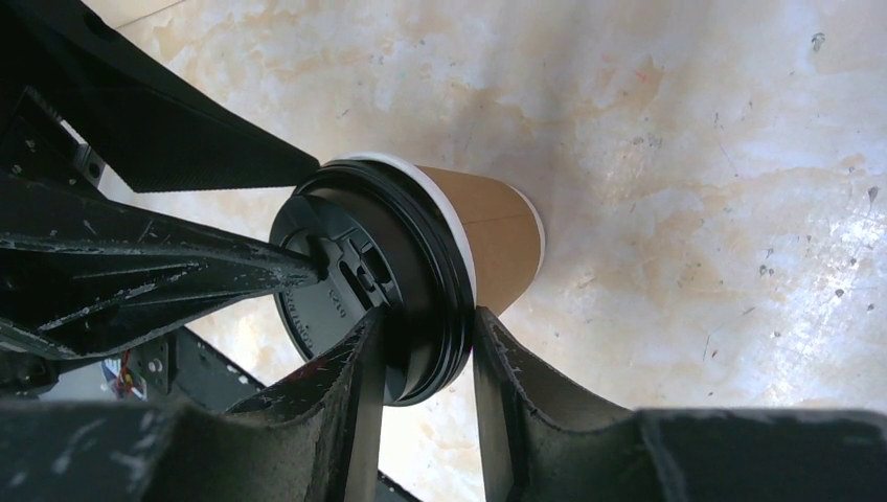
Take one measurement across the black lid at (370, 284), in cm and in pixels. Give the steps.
Real span ≈ 8.6 cm
Opposite edges: (317, 171), (424, 397)
Span in the image = sqrt((424 - 317)^2 + (397 - 171)^2) = 250 px
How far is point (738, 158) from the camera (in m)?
0.175
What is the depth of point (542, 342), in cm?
23.4
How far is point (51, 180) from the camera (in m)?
0.143
